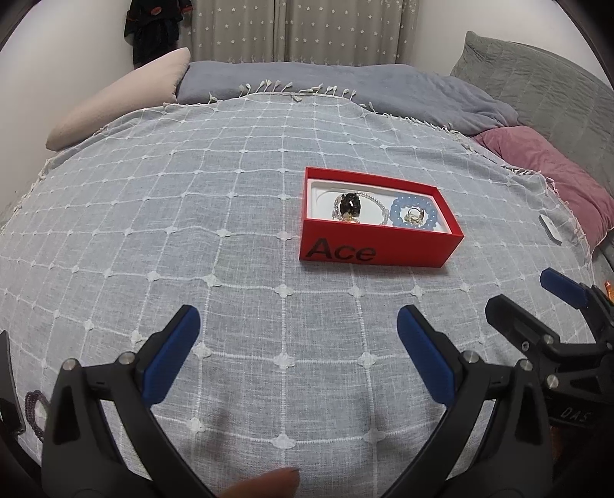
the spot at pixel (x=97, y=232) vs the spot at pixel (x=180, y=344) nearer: spot at pixel (x=180, y=344)
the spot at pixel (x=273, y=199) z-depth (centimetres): 31.1
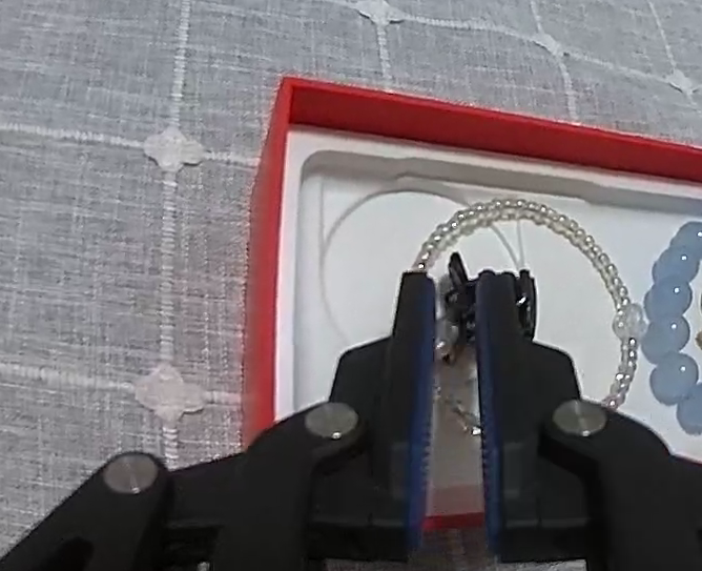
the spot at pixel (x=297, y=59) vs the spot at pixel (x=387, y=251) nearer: spot at pixel (x=387, y=251)
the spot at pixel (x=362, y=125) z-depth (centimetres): 14.6
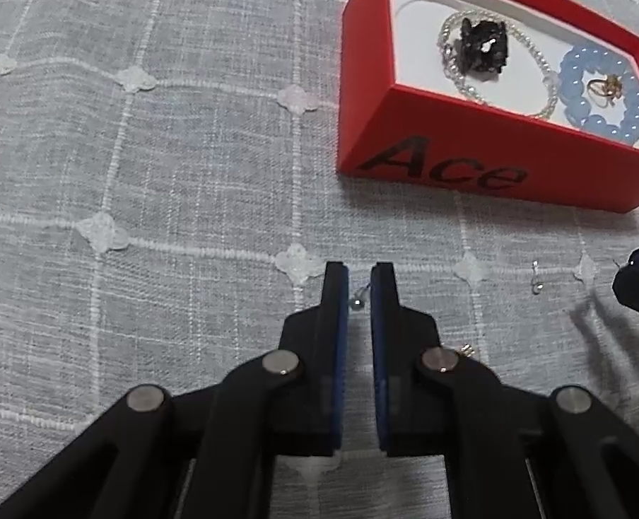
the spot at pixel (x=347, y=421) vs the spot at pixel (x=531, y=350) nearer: spot at pixel (x=347, y=421)
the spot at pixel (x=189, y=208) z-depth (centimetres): 15.4
